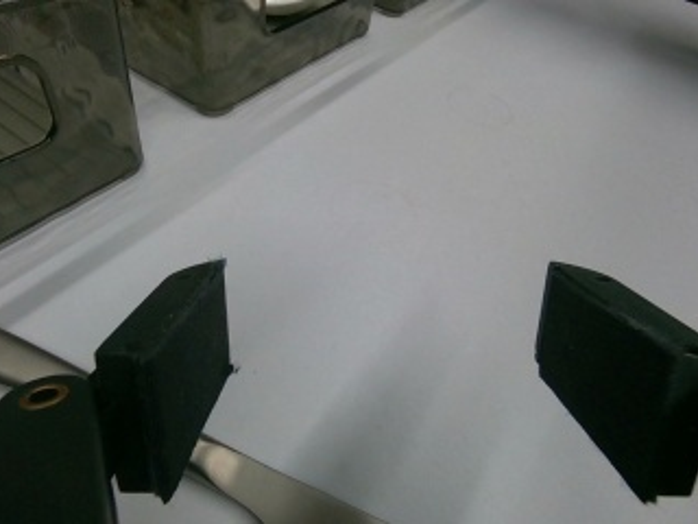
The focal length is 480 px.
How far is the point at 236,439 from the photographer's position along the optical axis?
5.56 inches

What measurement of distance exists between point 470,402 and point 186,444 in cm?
11.0

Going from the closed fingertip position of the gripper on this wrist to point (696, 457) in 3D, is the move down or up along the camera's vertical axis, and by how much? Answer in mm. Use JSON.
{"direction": "down", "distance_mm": 21}

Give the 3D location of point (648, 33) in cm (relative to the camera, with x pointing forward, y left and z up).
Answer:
(40.7, -25.8, 19.6)

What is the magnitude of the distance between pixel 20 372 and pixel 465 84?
277mm

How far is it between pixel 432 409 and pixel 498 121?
0.620 feet

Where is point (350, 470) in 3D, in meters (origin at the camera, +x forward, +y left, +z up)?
(0.141, 0.000, -0.062)

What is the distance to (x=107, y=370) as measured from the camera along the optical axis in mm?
65

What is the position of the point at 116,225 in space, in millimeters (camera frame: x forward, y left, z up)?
(185, 92, 14)

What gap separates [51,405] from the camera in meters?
0.062

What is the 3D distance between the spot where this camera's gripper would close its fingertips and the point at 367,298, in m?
0.069

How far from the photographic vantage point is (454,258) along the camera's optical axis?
0.668ft

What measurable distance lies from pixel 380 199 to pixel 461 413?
0.102m

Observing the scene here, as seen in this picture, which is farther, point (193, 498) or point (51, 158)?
point (51, 158)

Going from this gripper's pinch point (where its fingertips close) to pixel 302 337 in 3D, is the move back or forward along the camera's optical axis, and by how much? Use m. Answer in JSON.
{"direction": "forward", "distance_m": 0.054}

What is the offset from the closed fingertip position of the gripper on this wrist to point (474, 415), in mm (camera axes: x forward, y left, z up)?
(46, -34, -44)

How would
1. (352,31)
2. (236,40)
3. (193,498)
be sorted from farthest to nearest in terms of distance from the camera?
(352,31)
(236,40)
(193,498)

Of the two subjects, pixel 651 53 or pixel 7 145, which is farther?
pixel 651 53

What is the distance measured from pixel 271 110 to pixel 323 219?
0.081 metres

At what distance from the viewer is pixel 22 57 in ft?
0.458

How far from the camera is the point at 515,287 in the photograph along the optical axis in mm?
199

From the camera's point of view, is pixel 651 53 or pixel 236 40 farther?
pixel 651 53

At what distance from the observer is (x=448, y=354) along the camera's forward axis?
173 millimetres

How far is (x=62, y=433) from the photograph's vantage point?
56 millimetres

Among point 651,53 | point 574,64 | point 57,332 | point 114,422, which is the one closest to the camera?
point 114,422

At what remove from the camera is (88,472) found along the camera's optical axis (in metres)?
0.051

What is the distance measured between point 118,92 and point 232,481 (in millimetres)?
142
